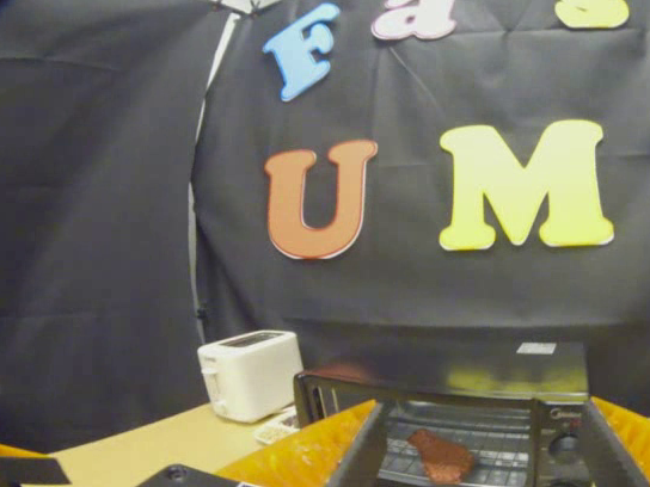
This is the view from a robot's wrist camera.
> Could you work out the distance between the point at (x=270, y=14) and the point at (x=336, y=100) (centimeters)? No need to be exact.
73 cm.
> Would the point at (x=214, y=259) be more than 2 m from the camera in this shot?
No.
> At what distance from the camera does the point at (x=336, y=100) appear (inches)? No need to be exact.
40 in.
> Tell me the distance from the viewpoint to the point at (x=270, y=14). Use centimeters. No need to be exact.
130 cm.
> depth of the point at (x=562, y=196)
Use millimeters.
665 mm.
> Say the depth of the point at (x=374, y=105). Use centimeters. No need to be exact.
94 cm.
